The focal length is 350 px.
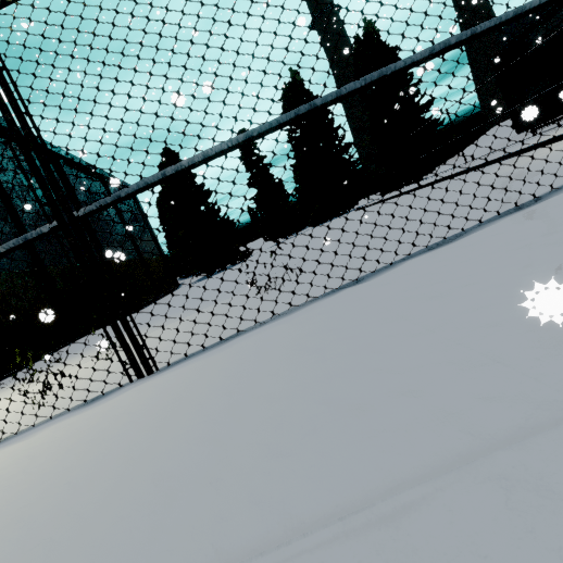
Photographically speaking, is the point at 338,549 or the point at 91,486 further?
the point at 91,486

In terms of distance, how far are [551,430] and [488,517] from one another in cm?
25

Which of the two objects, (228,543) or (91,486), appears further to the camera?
(91,486)

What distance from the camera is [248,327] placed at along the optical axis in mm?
2813

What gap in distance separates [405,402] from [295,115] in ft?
7.47

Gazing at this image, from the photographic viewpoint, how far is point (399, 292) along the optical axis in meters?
2.08

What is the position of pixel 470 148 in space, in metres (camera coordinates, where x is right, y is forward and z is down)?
(40.00, 75.86, -28.37)

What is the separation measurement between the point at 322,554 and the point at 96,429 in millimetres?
1783

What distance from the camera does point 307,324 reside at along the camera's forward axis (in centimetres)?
225

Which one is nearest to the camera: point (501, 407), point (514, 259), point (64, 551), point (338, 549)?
point (338, 549)

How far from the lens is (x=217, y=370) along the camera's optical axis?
2128 millimetres

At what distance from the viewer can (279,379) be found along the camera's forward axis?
1.58 metres

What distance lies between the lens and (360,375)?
4.29ft

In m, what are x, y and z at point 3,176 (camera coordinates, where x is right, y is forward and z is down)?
(-17.58, 21.16, -6.62)

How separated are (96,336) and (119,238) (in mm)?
24783

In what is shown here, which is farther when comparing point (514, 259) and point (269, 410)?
point (514, 259)

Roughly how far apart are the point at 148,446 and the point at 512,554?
1341mm

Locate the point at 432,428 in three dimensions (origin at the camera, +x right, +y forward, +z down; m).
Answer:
(0.37, 0.88, 0.36)

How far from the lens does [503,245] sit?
211cm

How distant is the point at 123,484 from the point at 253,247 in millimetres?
59483

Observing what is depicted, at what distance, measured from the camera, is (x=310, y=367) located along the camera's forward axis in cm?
155

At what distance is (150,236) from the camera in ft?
165

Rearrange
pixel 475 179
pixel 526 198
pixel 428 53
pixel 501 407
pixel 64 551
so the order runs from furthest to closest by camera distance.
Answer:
pixel 475 179 → pixel 526 198 → pixel 428 53 → pixel 64 551 → pixel 501 407
